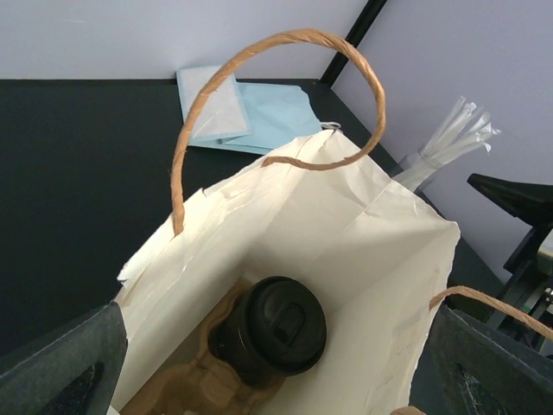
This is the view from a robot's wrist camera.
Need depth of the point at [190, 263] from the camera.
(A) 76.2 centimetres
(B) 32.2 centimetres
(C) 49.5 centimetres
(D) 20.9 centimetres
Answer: (D)
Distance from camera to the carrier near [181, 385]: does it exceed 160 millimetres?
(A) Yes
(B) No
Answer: (A)
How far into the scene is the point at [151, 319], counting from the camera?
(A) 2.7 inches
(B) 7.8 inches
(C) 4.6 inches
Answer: (B)
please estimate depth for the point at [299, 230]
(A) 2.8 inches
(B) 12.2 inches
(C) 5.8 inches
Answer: (B)
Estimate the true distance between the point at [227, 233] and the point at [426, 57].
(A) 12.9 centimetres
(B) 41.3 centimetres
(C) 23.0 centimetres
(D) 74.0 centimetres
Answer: (D)
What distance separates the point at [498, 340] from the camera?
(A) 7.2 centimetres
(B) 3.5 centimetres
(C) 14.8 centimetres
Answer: (A)
